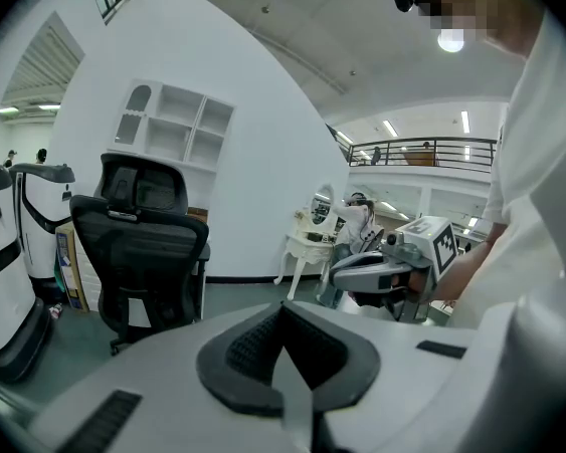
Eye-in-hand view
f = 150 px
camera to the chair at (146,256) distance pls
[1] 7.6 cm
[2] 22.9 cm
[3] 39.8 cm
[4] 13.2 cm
[3] 39.8 cm
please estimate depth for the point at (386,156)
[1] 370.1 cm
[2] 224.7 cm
[1] 370.1 cm
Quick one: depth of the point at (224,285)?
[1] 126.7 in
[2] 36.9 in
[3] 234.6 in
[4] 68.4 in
[4] 68.4 in
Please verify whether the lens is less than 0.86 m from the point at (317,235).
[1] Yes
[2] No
[2] No
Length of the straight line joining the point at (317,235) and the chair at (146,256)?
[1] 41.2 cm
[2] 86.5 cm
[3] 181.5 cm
[3] 181.5 cm
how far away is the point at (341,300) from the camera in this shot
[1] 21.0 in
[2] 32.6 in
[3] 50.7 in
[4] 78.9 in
[4] 78.9 in
